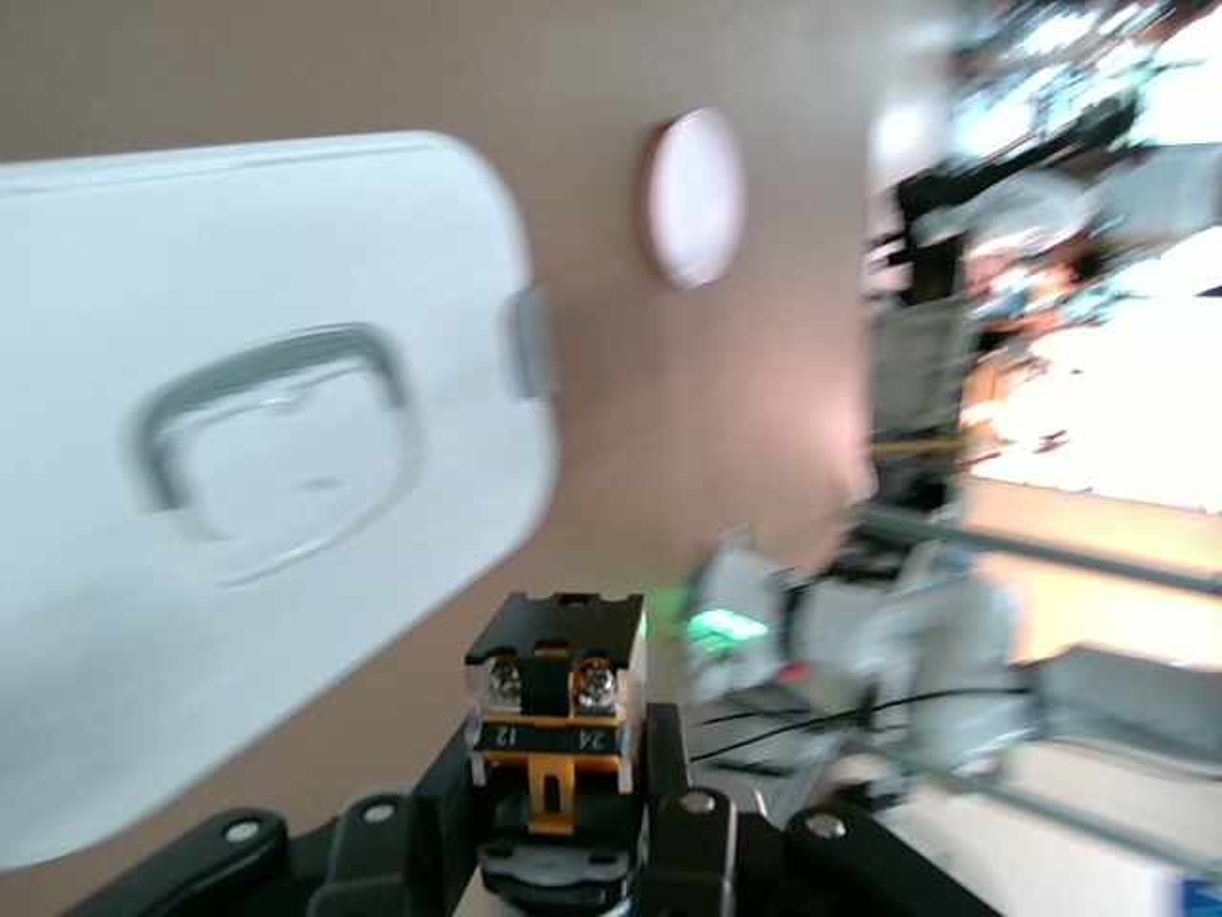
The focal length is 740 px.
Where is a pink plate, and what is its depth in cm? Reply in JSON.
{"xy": [692, 193], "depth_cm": 84.1}
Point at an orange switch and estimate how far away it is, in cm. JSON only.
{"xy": [554, 719], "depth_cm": 12.9}
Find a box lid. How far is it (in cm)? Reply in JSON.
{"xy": [249, 459], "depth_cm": 30.8}
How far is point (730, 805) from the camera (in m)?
0.12
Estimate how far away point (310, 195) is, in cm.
31.5
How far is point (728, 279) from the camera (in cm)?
97.1
